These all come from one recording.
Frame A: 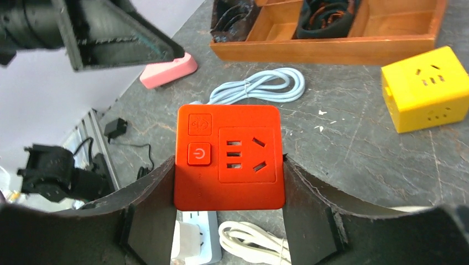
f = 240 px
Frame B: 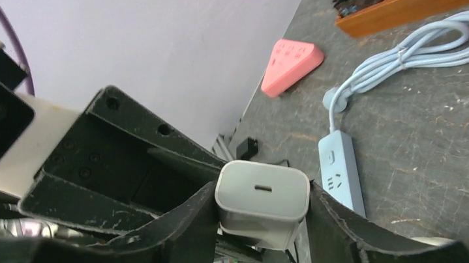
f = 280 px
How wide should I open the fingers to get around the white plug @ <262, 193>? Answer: 1.6in.
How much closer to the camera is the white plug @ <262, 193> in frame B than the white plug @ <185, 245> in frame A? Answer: 6.3in.
